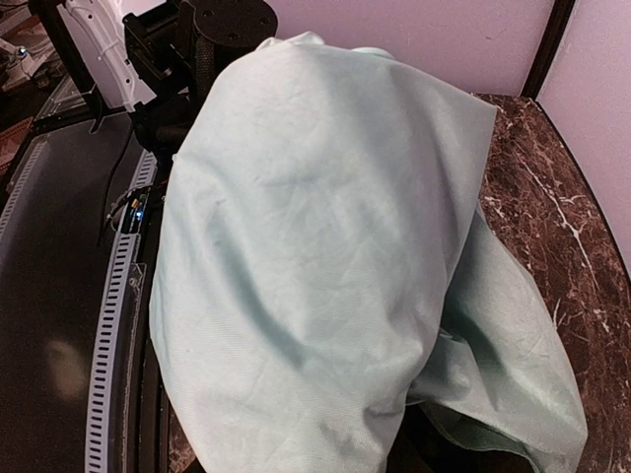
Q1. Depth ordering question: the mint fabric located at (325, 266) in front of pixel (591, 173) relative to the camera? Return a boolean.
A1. True

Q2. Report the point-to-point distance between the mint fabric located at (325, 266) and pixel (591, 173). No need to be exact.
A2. 73 centimeters

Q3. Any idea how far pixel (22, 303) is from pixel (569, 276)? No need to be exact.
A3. 88 centimeters

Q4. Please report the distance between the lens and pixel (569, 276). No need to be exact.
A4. 40 centimeters

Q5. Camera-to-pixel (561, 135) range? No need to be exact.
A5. 57 centimeters

